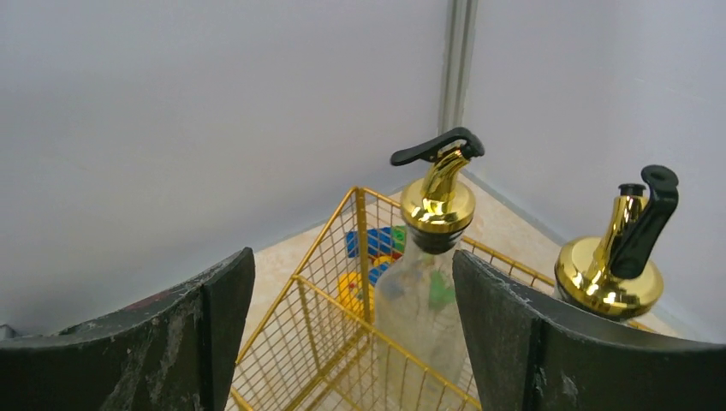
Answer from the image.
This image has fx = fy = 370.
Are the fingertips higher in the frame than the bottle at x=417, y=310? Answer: yes
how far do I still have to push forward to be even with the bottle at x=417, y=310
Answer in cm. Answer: around 1.3cm
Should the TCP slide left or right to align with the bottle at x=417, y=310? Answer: right
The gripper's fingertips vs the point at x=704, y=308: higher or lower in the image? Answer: higher
